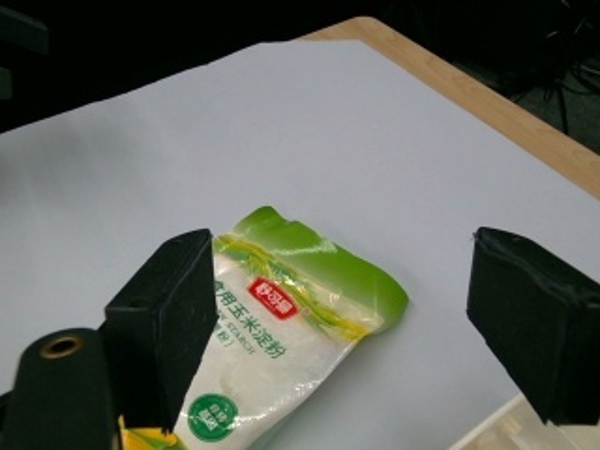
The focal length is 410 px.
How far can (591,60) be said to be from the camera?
1688 mm

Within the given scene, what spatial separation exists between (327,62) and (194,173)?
226mm

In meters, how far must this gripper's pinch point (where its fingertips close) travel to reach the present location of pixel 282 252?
0.194

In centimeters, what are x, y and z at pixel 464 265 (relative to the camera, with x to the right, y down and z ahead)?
(12.6, 3.1, 31.0)

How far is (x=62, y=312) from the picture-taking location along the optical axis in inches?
11.96

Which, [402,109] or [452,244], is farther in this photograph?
[402,109]

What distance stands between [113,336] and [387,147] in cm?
36.2

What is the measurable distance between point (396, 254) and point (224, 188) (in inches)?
6.47

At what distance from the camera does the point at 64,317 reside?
11.84 inches

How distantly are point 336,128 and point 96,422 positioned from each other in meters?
0.393

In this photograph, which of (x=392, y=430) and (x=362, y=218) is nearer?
(x=392, y=430)

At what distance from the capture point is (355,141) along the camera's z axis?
403 millimetres

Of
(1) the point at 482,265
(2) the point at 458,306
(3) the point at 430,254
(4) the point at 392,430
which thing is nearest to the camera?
(1) the point at 482,265

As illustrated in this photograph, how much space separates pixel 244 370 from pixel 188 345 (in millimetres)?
171

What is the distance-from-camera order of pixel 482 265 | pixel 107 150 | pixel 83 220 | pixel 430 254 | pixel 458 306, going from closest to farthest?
pixel 482 265, pixel 458 306, pixel 430 254, pixel 83 220, pixel 107 150

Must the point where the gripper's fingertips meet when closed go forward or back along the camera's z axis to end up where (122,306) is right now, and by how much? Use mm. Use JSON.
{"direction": "back", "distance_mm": 48}

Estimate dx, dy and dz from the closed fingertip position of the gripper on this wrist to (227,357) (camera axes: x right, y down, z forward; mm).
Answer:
(-53, 71, 128)

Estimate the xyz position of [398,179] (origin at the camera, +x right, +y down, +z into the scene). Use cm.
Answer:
(8.9, -4.2, 36.8)

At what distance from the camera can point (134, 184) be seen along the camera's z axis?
38.2 cm

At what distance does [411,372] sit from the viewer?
26.2 centimetres

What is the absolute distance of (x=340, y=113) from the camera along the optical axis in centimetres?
43.0

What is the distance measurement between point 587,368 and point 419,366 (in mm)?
214

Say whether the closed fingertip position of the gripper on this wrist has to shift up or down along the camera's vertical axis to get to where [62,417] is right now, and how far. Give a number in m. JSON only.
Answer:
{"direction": "down", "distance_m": 0.017}

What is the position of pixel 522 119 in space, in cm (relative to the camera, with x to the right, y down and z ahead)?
(24.3, -11.6, 43.9)

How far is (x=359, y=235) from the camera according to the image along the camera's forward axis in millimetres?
332

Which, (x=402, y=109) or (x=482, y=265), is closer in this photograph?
(x=482, y=265)

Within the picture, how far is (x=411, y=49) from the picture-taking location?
21.01 inches
